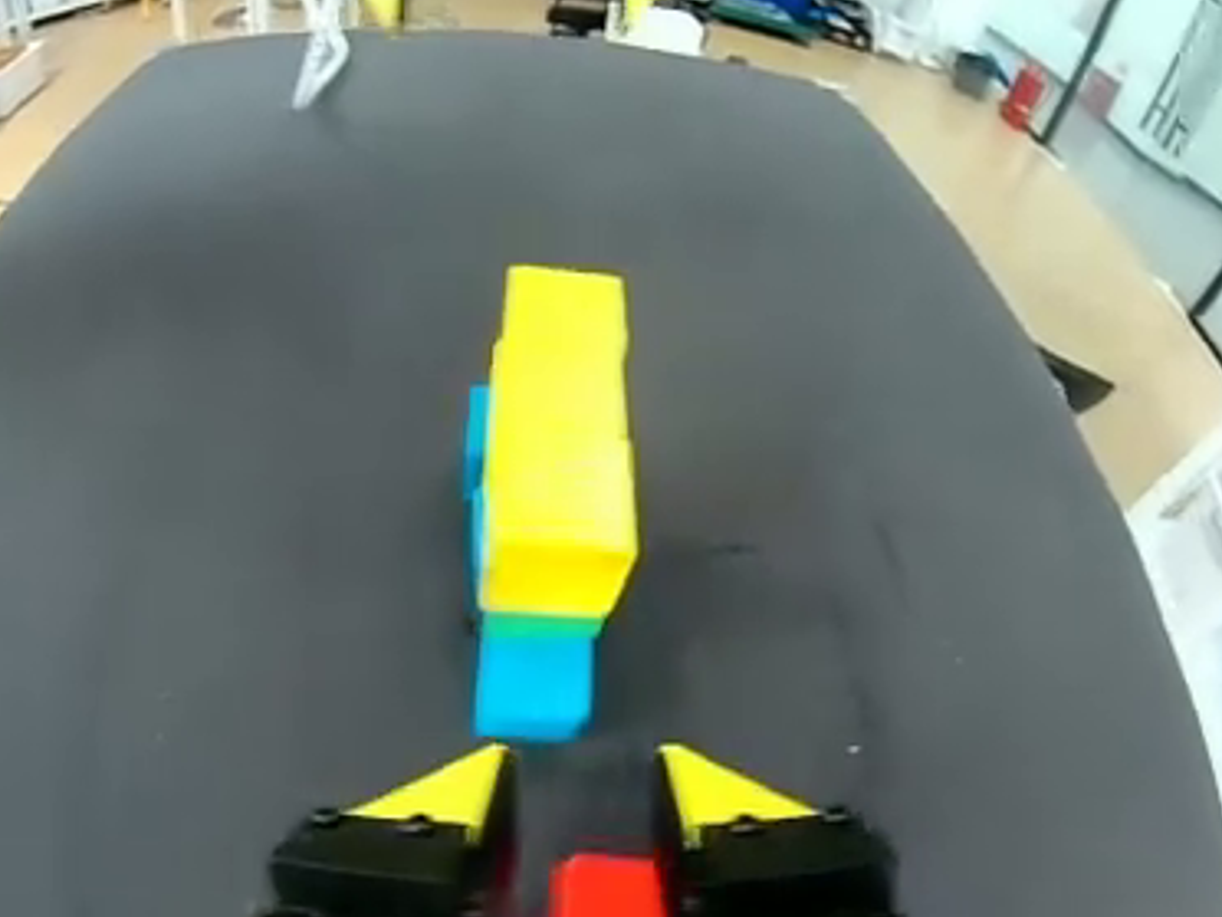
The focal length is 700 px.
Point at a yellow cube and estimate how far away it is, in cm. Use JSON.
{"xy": [563, 517], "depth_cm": 14.0}
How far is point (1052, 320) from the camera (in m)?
2.030
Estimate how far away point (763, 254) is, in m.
0.371
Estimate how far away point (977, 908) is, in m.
0.187
